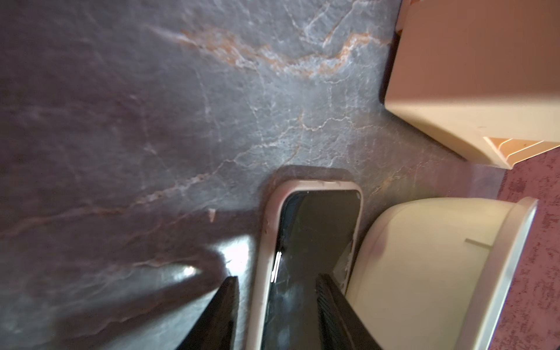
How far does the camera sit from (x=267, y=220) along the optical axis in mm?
102

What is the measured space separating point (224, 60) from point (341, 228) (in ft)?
0.372

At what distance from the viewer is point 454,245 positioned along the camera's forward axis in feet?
0.375

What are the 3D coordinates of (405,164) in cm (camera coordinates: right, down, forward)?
(12.4, -0.8, 19.1)

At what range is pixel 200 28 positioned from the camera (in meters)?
0.072

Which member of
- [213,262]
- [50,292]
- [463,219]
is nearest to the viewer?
[50,292]

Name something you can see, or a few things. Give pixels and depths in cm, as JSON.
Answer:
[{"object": "beige slotted file rack", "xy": [470, 90], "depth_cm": 10.2}]

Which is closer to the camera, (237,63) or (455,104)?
(237,63)

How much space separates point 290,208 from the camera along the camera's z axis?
0.335ft

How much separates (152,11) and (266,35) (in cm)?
4.3

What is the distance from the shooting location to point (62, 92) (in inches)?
2.21

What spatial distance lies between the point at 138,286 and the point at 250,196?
2.17 inches

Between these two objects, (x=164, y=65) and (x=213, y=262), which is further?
(x=213, y=262)

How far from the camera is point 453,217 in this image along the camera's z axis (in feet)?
0.425

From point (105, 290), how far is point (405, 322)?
152mm

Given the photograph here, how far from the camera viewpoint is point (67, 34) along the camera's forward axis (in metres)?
0.055

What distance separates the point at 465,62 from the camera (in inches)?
4.11

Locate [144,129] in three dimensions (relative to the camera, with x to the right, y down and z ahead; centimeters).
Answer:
(-4.7, -1.4, 6.8)
